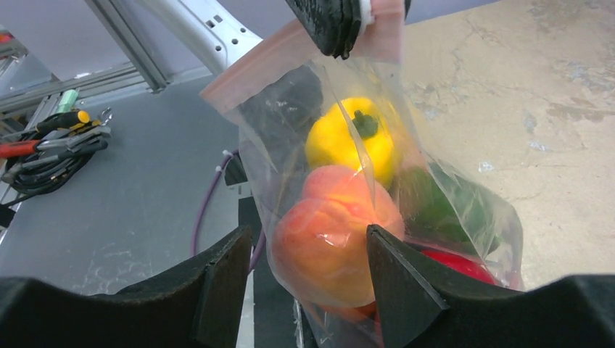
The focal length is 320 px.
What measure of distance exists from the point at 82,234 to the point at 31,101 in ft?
1.62

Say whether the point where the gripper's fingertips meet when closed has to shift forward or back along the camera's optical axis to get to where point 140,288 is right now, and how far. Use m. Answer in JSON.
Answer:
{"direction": "back", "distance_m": 0.075}

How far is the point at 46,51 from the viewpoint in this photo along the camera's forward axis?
68.4 cm

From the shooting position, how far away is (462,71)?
475 millimetres

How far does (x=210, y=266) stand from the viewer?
0.09 metres

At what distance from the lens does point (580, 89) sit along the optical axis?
41.0 centimetres

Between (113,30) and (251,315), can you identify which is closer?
(251,315)

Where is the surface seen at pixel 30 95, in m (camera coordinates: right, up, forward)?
(-0.664, 0.194, 0.730)

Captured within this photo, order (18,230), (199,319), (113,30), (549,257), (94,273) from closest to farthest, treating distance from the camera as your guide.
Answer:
1. (199,319)
2. (549,257)
3. (94,273)
4. (18,230)
5. (113,30)

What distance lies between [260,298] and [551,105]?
1.425 ft

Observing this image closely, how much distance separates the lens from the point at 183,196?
1.454ft

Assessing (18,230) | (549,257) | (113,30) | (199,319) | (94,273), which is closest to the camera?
(199,319)

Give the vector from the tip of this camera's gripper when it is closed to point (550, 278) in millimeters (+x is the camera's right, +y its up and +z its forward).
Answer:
(226, -68, 145)

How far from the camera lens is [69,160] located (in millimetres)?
523

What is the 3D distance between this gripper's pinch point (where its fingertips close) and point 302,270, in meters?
0.02

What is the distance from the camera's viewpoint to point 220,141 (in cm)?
49.1

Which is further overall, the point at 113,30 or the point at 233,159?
the point at 113,30

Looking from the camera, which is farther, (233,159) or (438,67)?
(438,67)

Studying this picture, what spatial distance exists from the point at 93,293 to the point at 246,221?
0.21m

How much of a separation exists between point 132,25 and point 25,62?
2.154 ft

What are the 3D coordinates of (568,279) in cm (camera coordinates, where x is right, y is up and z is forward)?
(3.0, -1.2, 3.7)

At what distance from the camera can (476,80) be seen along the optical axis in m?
0.46

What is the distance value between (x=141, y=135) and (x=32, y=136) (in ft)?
0.69

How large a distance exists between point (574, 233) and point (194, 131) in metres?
0.52

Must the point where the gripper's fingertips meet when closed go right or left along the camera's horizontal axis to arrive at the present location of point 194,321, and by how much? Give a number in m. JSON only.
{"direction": "left", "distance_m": 0.027}

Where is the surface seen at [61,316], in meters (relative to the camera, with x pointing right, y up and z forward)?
(-0.032, -0.018, 0.040)

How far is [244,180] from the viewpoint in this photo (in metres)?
0.43
